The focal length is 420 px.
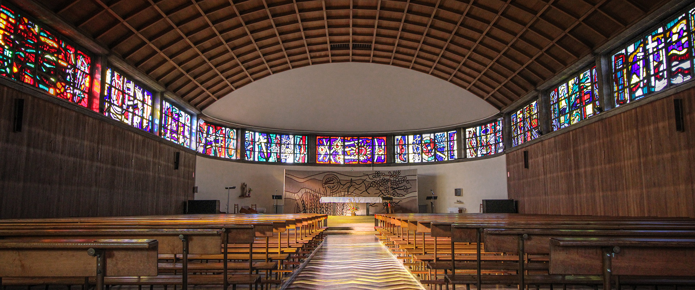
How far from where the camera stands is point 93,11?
10430 millimetres

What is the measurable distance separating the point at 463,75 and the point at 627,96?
283 inches

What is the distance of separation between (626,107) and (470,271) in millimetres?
8220

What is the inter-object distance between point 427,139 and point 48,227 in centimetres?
2147

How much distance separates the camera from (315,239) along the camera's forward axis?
9.45 meters

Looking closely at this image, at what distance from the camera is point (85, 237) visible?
2.67m

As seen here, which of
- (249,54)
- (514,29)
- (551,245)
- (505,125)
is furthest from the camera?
(505,125)

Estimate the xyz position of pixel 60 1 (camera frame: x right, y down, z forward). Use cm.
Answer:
(-657, -327, 959)

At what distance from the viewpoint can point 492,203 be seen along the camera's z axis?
56.7ft

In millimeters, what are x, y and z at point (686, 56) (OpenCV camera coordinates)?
(6990, -1832, 8641)

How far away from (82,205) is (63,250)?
10.8m

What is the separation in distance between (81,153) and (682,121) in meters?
14.1

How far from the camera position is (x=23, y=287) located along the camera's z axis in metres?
4.32

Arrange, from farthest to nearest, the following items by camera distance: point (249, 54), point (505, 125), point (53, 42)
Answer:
1. point (505, 125)
2. point (249, 54)
3. point (53, 42)

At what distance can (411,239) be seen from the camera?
7.94 metres

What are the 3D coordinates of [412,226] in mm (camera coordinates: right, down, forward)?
(848, 1055, 5441)

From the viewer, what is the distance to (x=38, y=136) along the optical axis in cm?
947

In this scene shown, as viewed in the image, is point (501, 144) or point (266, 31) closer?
point (266, 31)

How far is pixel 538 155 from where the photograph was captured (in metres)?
15.3

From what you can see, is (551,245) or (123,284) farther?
(123,284)

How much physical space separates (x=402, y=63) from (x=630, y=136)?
930cm

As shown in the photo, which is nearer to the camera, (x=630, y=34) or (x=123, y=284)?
(x=123, y=284)

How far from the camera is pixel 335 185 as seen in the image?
22703mm
